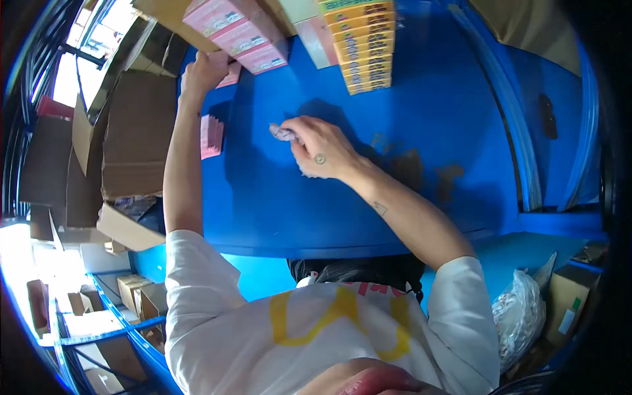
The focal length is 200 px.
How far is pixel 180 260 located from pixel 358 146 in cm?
32.8

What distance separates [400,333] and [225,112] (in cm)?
54.9

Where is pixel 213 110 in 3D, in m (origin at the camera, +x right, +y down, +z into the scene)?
(-0.240, -0.196, 0.458)

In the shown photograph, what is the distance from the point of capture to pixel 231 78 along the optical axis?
43.8cm

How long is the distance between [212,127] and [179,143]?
143 mm

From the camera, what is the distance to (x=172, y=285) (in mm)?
196

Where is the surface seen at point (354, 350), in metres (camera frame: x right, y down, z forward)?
(0.050, 0.169, 0.152)

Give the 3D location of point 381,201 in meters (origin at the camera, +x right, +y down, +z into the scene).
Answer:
(0.107, 0.021, 0.271)

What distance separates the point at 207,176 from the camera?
43.9 cm

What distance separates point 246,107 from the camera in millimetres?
418

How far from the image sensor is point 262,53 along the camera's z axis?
347 millimetres

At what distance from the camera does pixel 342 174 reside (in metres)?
0.295

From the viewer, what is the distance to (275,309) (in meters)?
0.260

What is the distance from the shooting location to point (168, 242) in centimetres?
23.6

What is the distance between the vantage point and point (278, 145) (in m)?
0.369

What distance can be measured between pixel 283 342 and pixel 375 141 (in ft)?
1.084

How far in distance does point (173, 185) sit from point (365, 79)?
0.351m
